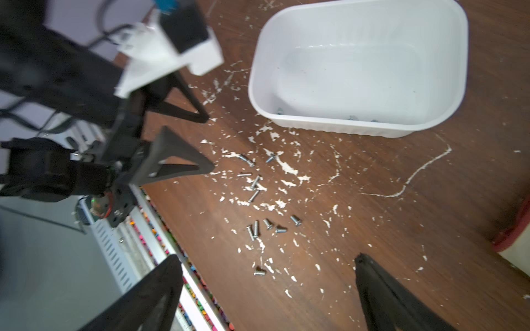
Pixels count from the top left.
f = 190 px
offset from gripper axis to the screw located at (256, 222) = 0.6 inches left and 4.8 inches down
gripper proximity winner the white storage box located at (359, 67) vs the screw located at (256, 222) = the screw
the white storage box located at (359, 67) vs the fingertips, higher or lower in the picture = higher
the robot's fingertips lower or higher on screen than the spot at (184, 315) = higher
